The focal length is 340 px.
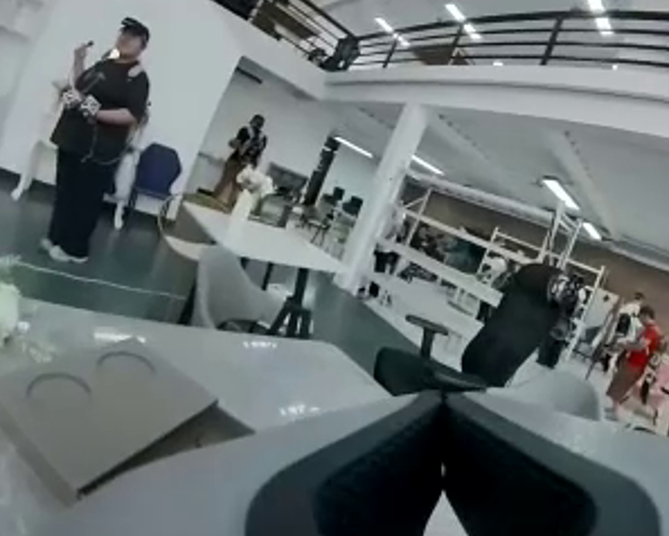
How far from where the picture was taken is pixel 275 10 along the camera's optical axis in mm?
4893

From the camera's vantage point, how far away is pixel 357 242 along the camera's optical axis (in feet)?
13.303

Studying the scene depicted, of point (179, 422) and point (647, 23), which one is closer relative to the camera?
point (179, 422)

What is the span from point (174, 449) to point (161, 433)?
49mm

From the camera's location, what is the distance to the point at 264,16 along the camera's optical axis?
15.860 feet

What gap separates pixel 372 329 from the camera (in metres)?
3.340

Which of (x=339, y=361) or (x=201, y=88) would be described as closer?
(x=339, y=361)

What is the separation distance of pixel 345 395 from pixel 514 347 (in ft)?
3.214

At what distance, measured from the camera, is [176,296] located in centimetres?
258.4

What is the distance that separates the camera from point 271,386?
64.7cm

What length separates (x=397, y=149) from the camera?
376.5cm

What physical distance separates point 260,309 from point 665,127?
9.279 feet

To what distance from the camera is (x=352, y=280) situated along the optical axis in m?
4.141

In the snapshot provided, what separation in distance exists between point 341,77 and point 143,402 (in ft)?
18.024

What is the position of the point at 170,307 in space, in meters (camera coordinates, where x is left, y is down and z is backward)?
(1.131, 0.277, -2.382)

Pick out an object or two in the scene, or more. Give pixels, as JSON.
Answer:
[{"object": "box", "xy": [104, 424]}]

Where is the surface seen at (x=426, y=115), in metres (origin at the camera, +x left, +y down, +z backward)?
(-1.034, -1.826, -3.707)
